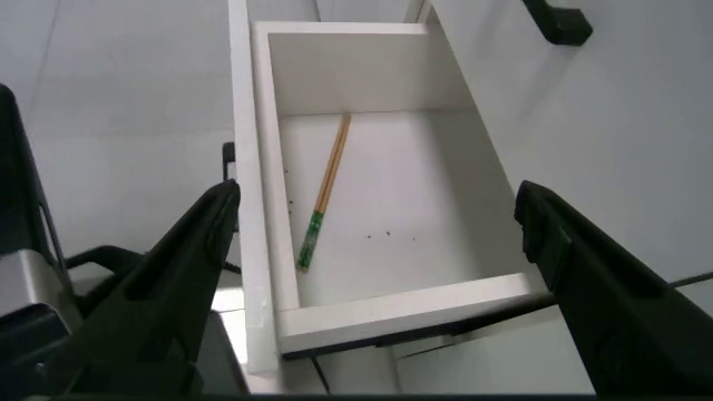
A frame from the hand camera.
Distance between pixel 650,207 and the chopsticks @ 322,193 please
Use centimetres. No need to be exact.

About 33 centimetres.

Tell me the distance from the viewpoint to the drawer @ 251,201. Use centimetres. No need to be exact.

About 26 centimetres.

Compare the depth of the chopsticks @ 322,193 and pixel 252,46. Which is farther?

The chopsticks @ 322,193.

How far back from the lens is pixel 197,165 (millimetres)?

About 863 millimetres.

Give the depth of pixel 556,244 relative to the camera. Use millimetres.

About 99 millimetres.

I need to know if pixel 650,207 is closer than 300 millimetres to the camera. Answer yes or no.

Yes.

